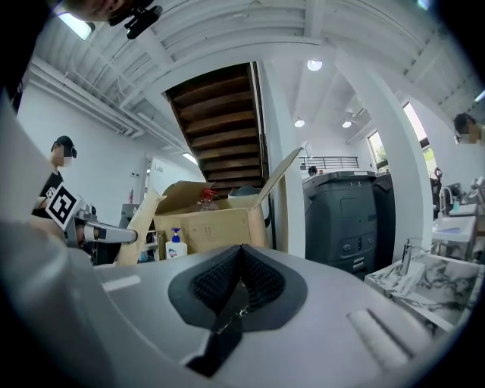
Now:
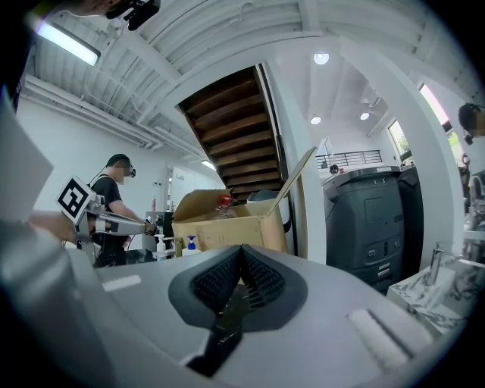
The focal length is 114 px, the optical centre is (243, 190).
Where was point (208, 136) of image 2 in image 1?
[192, 127]
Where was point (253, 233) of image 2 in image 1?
[241, 225]
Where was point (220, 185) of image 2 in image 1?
[201, 179]
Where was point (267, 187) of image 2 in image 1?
[248, 184]
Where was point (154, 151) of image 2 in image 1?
[133, 139]
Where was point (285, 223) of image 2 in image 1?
[266, 218]
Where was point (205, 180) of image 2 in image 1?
[184, 173]
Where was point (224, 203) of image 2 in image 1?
[207, 197]
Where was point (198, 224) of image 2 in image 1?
[183, 216]
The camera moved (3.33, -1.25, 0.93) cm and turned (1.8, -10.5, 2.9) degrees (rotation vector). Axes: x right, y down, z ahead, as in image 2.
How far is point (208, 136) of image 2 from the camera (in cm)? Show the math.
In image 1: (192, 127)
Lens distortion: too large to triangulate
Depth by eye ~ 182.7 cm
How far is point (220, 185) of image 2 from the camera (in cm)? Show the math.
In image 1: (201, 179)
Lens distortion: small
Corrected for the turn = (201, 179) rotated by (-1.8, 10.5, -2.9) degrees = (223, 185)
Disparity in x = 223 - 220 = 3 px, too small to triangulate
Depth by eye ~ 431.1 cm
